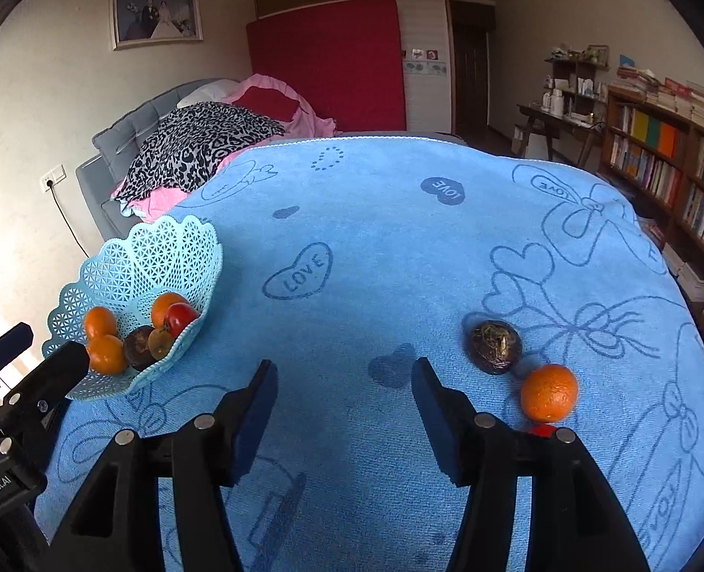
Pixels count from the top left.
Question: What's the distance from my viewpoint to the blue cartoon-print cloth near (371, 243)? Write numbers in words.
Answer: Twenty-nine centimetres.

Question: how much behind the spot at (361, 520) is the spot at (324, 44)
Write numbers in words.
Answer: Two hundred thirty-four centimetres.

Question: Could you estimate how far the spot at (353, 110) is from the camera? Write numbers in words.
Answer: Two hundred ninety-one centimetres.

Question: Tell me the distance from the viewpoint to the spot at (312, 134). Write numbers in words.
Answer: One hundred seventy-nine centimetres.

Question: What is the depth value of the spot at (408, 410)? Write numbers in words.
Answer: Seventeen centimetres.

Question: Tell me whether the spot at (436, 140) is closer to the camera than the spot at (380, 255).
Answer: No.

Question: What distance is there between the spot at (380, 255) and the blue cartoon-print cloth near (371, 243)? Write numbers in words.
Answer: Two centimetres.

